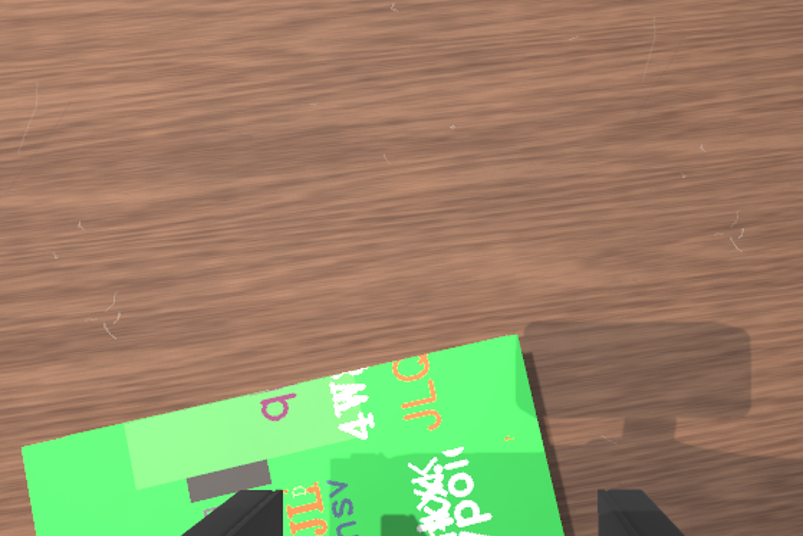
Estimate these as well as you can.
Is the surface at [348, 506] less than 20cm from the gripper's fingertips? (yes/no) yes
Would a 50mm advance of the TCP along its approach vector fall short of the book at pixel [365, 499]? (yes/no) yes
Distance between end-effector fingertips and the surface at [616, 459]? approx. 14.4cm
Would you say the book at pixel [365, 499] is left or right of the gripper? left
